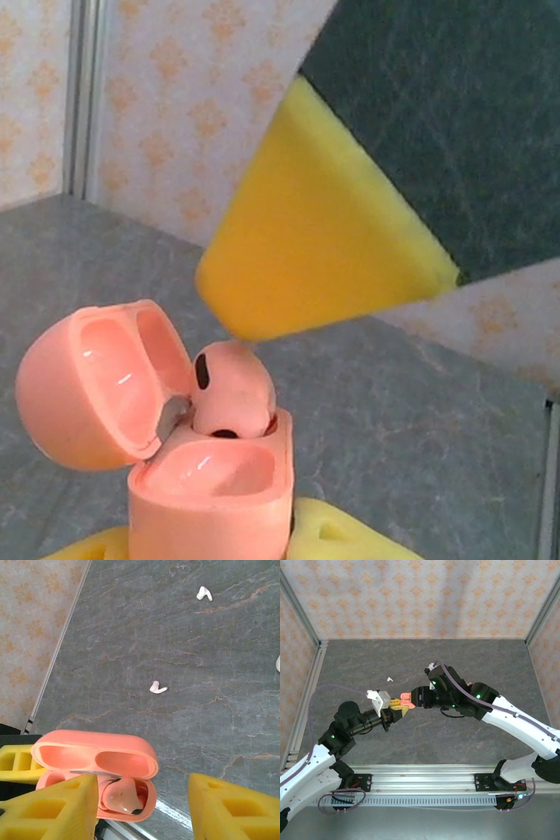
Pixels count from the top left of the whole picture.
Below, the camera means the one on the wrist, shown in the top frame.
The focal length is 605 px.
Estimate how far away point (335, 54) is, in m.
0.076
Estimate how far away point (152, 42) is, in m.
0.805
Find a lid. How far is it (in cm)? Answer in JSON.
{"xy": [89, 382], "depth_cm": 7.1}
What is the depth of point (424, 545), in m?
0.446
